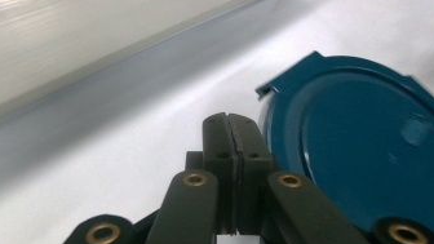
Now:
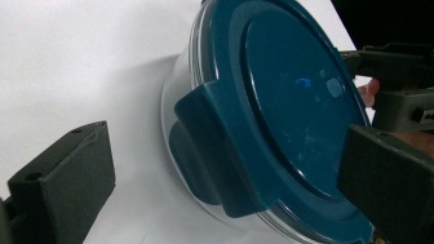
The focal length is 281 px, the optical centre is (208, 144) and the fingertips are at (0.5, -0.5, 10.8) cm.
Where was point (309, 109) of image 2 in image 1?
[382, 172]
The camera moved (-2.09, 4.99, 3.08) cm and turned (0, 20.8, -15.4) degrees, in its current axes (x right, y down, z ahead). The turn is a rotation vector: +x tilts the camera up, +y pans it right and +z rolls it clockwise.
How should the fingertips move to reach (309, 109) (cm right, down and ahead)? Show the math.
Same point in image 1: (382, 172)
Lens distortion: small
With the camera's turn undone = (382, 172) rotated by (0, -20.8, 15.4) degrees = (252, 195)
Shift in y = 195 - 109 = 86 px
Pixels from centre = 195 - 144 = 51 px
Depth = (focal length × move down - pixels from centre × move ahead) / shift = (281 × 4.99 - 51 × 3.08) / 86 = (1402.19 - 157.08) / 86 = 1245.11 / 86 = 14.5 cm
Right of the camera = (x - centre x) × depth / focal length = (309 - 208) × 14.5 / 281 = 5.2 cm
Down from the camera = (y - centre y) × depth / focal length = (109 - 144) × 14.5 / 281 = -1.8 cm
From the fingertips = (right, down, depth) - fingertips = (5.2, -1.8, 14.5) - (0.5, -0.5, 10.8) = (4.7, -1.3, 3.7) cm
Would closing now pinch that exact spot? no
